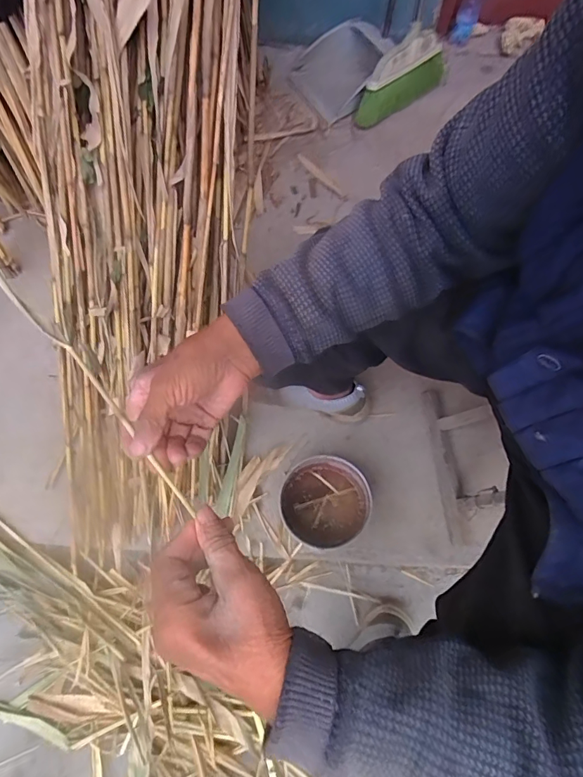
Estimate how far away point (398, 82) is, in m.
1.165
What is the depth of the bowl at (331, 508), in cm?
80.7
